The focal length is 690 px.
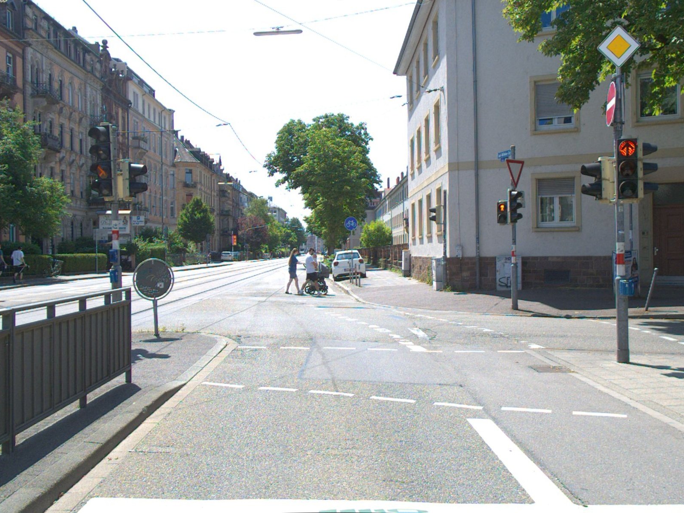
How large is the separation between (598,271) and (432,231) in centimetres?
720

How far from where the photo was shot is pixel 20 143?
37.9 metres

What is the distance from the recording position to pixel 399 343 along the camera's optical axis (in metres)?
11.8

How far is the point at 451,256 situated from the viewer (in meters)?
23.3

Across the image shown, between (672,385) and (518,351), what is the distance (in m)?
3.03

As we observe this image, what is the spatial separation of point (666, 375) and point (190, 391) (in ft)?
19.1

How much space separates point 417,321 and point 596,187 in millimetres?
6258

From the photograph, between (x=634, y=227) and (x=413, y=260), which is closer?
(x=634, y=227)

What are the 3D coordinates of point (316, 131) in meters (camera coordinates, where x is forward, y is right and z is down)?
(60.02, -2.22, -10.40)

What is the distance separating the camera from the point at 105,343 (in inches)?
266

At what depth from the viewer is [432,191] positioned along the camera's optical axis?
88.5 feet

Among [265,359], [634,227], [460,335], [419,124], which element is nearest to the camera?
[265,359]

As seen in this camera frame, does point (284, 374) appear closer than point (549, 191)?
Yes

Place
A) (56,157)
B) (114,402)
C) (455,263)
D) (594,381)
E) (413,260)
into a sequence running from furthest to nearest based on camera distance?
(56,157)
(413,260)
(455,263)
(594,381)
(114,402)

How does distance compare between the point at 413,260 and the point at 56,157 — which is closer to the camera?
the point at 413,260

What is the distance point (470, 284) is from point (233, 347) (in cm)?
1348

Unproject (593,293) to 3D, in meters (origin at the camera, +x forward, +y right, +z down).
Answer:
(20.42, 7.42, 1.04)

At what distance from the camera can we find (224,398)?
732 centimetres

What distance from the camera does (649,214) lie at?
2154cm

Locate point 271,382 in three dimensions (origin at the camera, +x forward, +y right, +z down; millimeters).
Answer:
(8277, -843, 1442)

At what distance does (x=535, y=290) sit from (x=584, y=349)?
36.0ft

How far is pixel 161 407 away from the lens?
6675 millimetres

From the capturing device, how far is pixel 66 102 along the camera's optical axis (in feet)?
189
